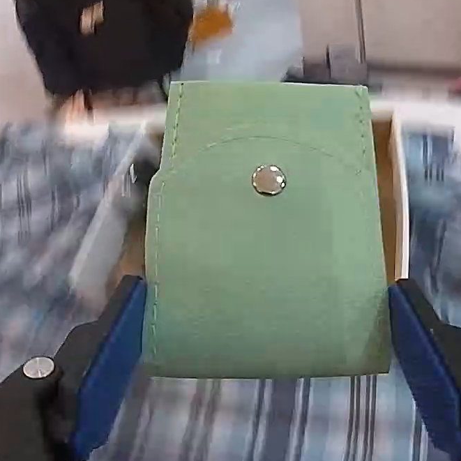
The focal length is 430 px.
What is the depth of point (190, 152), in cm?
13.1
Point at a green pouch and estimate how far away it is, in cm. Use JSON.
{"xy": [259, 284], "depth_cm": 11.8}
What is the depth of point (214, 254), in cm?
12.0
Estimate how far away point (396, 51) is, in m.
1.598
